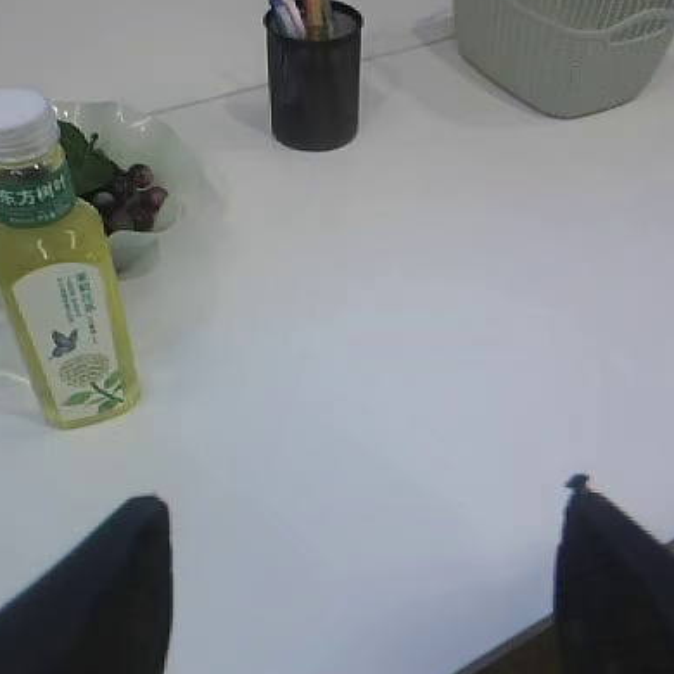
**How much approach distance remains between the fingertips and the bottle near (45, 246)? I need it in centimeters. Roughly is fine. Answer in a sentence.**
The along-axis distance from the fingertips to the bottle near (45, 246) works out to 32 centimeters.

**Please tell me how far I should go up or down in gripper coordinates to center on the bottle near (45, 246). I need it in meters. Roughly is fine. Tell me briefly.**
The gripper should go 0.04 meters down.

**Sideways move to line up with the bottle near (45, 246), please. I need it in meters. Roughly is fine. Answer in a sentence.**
Centering the tool tip on the bottle near (45, 246) calls for a sideways translation of 0.16 meters left.

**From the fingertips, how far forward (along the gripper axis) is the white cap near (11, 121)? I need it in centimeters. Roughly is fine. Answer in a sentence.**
Projected onto the approach axis, the distance from the fingertips to the white cap near (11, 121) comes to 31 centimeters.

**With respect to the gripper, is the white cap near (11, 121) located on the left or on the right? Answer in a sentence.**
The lateral correction needed for the white cap near (11, 121) is to the left.

